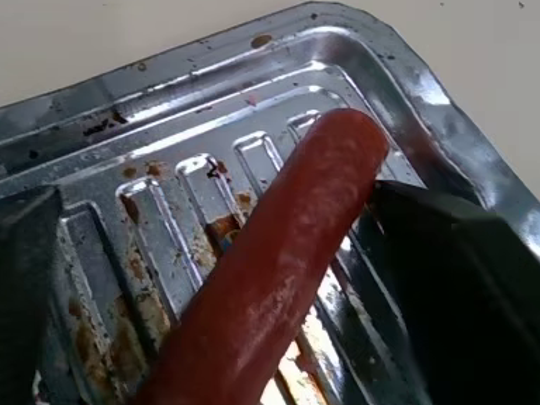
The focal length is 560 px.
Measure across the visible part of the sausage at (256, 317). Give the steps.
Real size ≈ 1.6 cm
Edge pixels: (200, 288), (293, 337)
Size in pixels = √((293 - 200)² + (337 - 288)²) = 105 px
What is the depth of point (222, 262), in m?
0.090
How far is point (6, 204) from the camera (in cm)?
8.7
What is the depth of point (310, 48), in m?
0.131
